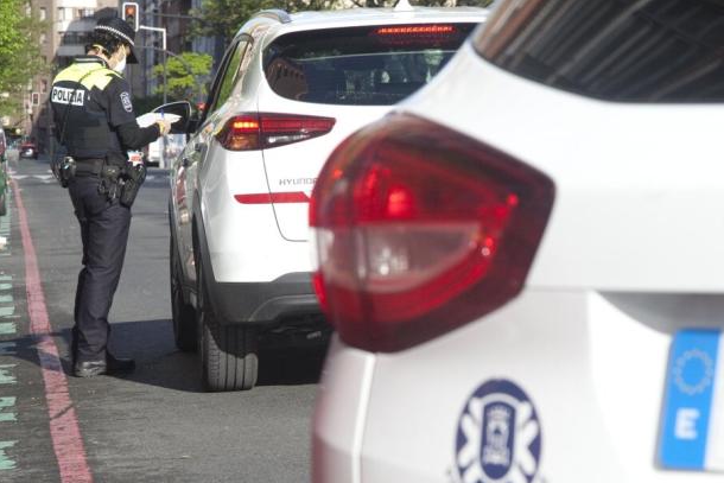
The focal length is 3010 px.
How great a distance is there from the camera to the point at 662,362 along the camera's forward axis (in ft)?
12.2

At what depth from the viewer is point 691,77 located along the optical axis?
3765 millimetres

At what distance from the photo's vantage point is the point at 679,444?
366cm

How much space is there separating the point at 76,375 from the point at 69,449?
361 centimetres

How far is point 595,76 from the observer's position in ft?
12.5

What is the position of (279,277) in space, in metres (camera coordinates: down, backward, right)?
(0.15, -12.53, -0.34)

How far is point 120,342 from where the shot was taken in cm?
1752

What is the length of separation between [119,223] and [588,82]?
443 inches

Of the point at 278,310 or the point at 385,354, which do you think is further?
the point at 278,310

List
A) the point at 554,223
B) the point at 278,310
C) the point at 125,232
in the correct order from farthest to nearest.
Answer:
the point at 125,232, the point at 278,310, the point at 554,223

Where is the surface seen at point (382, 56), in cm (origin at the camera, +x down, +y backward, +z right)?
(-79, -1280, 9)

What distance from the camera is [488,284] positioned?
375 cm

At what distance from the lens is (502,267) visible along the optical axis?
374 centimetres

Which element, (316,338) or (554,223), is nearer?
(554,223)

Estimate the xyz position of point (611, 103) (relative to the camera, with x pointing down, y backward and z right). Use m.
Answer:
(-0.17, -3.76, 0.31)

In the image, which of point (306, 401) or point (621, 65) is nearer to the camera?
point (621, 65)

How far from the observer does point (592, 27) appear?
3.92 meters

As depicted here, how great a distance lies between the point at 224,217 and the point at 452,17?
4.46 feet

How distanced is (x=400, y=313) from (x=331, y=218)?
0.19 metres

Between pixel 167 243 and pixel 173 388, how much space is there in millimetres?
18512

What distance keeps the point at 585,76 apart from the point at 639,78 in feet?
0.25

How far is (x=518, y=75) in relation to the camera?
3955 mm

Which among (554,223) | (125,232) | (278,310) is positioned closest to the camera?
(554,223)
